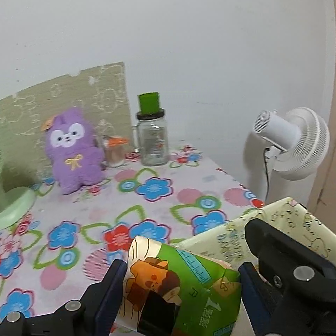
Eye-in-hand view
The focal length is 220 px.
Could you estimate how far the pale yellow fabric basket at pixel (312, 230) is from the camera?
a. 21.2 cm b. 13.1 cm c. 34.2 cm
a.
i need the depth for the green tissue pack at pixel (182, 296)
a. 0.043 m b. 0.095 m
b.
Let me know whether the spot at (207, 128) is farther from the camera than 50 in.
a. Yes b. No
b.
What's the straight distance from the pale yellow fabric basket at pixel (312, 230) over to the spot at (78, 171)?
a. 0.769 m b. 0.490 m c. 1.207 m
b.
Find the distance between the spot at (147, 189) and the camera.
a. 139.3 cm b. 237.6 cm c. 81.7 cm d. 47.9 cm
d.
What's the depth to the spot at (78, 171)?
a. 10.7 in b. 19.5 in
b.
